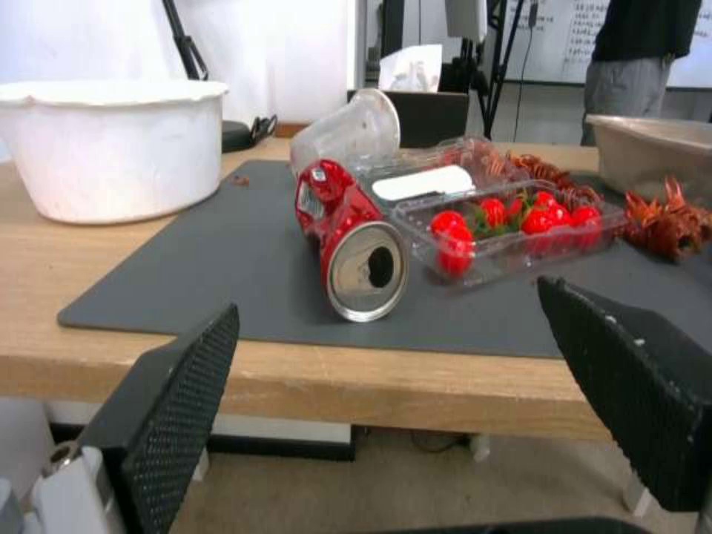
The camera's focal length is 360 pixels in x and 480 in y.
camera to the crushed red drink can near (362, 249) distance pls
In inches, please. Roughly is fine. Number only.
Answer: 9
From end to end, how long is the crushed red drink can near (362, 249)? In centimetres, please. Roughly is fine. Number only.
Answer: 13
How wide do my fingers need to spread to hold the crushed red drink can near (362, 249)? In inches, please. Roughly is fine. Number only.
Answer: 2
